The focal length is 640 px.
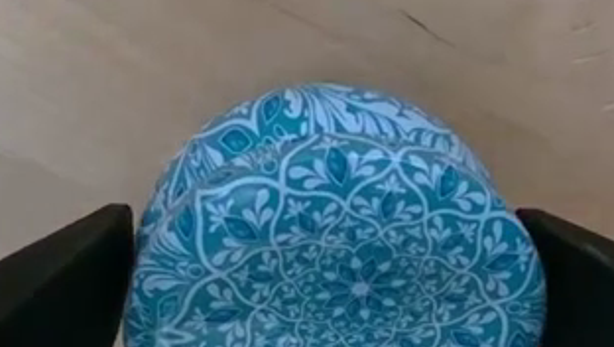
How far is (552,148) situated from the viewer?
130 millimetres

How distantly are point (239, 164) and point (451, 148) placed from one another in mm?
32

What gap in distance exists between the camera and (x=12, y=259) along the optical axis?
8.0 cm

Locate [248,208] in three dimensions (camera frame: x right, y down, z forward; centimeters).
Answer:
(-0.8, 0.4, 8.1)

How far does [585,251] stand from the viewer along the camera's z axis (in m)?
0.090

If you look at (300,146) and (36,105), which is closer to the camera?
(300,146)

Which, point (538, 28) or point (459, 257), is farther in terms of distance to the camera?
point (538, 28)

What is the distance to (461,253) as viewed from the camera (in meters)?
0.088

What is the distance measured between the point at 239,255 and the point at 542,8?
0.072 metres

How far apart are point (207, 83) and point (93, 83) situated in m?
0.020

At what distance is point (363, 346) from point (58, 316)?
0.042m

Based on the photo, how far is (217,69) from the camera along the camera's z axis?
113 millimetres

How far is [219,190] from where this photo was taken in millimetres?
81

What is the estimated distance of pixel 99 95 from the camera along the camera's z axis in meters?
0.112

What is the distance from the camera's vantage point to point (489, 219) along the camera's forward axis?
0.288ft

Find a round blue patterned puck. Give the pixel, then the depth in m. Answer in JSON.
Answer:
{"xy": [337, 284], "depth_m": 0.088}

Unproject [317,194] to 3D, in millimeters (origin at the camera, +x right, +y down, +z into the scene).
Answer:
(1, 2, 82)
